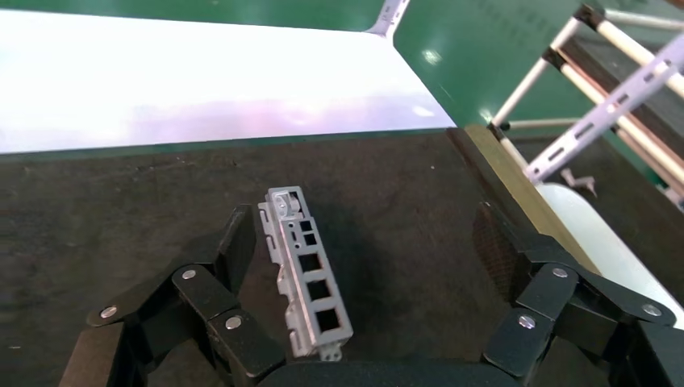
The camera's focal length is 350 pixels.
Based on this photo, what's the distance between point (125, 274) and point (490, 189) in inches? Just the number.
Answer: 13.3
I'd like the distance from the camera to point (226, 131). In inches, please. Just the number.
Answer: 17.9
Depth to point (125, 274), please. In inches, please. Just the number.
Answer: 9.1
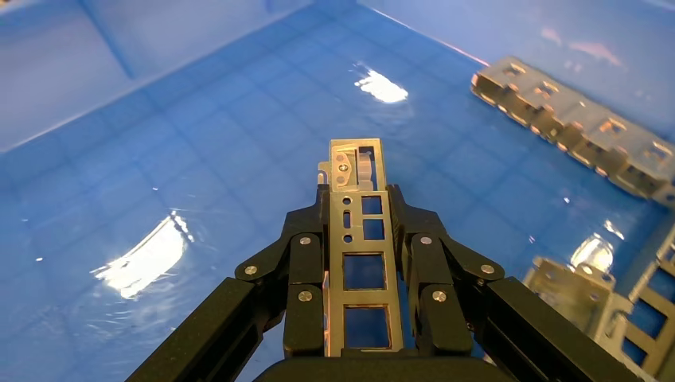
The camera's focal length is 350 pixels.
Based on this photo, what's the distance between point (592, 49) and point (329, 52) in inches? Just the number.
Answer: 6.9
I'd like the distance from the camera to point (462, 48). In inches, please. Just the number.
Answer: 10.4
Depth to point (478, 285), please. In inches, please. Just the number.
Answer: 4.1
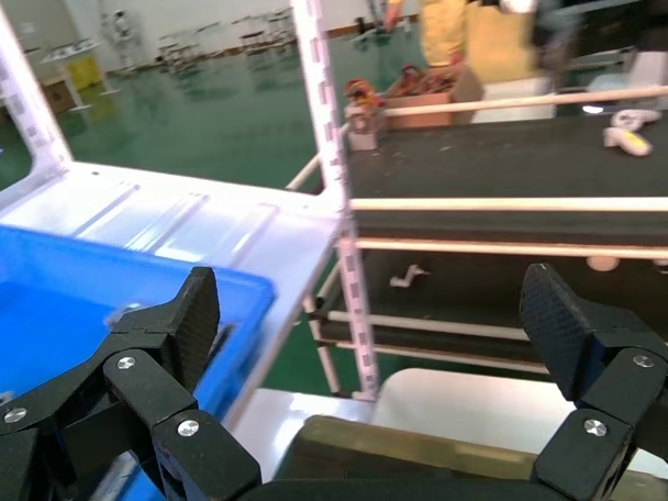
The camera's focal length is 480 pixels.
Based on this photo, what's the distance between point (657, 224) and point (95, 381) in inches? Just the number.
Answer: 51.0
I'd like the distance from the camera to point (657, 224). In inches, please. Just the number.
Answer: 43.6
Depth to point (402, 112), please. In inches, please. Just the number.
Answer: 78.2
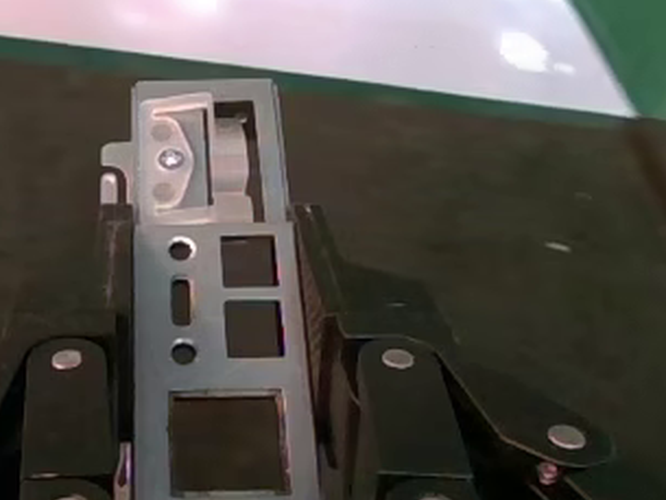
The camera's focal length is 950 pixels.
Based on this photo, what's the distance between point (544, 263) and point (551, 77) in inches? Just the number.
Answer: 12.3
I'd like the distance from the camera to point (328, 9). In inches, please. Just the number.
Answer: 20.2
Depth to point (544, 263), please. In inches, please. Just the number.
Answer: 11.5
